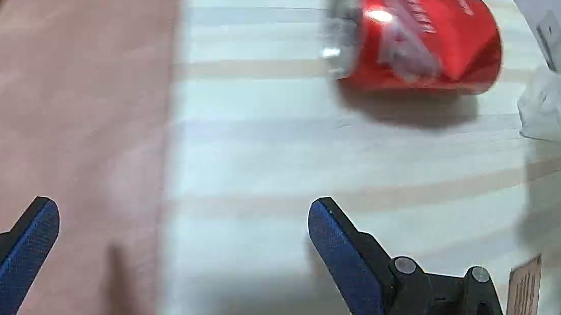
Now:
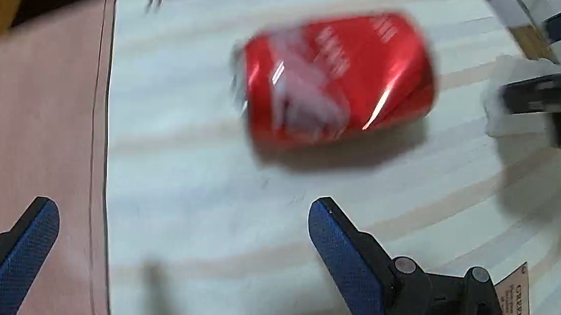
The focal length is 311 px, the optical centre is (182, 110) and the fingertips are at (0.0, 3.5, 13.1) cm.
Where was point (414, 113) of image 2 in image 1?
[481, 86]
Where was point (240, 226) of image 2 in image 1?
[318, 164]
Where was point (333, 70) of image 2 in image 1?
[427, 27]
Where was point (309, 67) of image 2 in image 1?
[411, 17]
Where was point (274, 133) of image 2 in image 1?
[378, 68]
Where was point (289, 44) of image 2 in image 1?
out of view
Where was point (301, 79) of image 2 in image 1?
[406, 24]
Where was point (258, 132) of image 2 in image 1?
[360, 66]
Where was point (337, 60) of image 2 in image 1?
[428, 21]
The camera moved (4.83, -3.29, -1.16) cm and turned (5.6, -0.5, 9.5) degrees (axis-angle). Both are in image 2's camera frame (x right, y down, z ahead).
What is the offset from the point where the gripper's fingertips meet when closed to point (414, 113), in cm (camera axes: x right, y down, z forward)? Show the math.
In image 1: (481, 86)
Lens distortion: too large to triangulate
Depth by eye ≈ 13.1 cm
Right of the camera ≈ 12.3 cm
Down from the camera ≈ 0.2 cm
Offset = (right, down, depth) - fingertips = (12.3, 0.2, 13.1) - (0.0, 3.5, 13.1) = (12.3, -3.3, 0.0) cm
Between the fingers? no
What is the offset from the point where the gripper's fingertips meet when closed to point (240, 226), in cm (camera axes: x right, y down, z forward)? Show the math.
In image 1: (318, 164)
Lens distortion: too large to triangulate
Depth by eye ≈ 16.2 cm
Right of the camera ≈ 3.2 cm
Down from the camera ≈ 6.5 cm
Offset = (right, down, depth) - fingertips = (3.2, 6.5, 16.2) - (0.0, 3.5, 13.1) = (3.2, 3.0, 3.1) cm
Between the fingers? no
